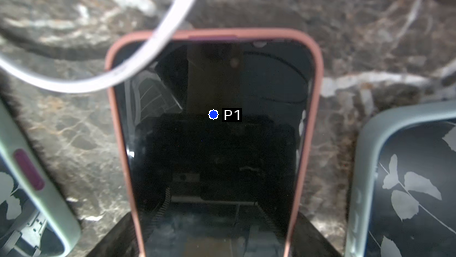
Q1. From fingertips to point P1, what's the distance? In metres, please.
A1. 0.05 m.

